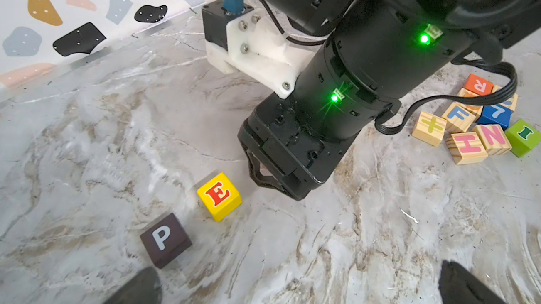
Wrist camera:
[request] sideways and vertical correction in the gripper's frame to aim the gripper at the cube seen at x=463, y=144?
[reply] The alignment correction needed for the cube seen at x=463, y=144 in gripper coordinates is 0.175 m to the right and 0.071 m down.
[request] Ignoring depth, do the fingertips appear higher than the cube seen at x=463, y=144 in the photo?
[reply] No.
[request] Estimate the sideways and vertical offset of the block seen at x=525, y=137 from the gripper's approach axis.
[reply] The gripper should go 0.244 m to the right and 0.066 m down.
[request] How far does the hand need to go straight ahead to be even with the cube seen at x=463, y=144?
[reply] Approx. 0.198 m.
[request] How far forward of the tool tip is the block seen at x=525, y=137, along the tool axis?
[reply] The block seen at x=525, y=137 is 0.203 m ahead.
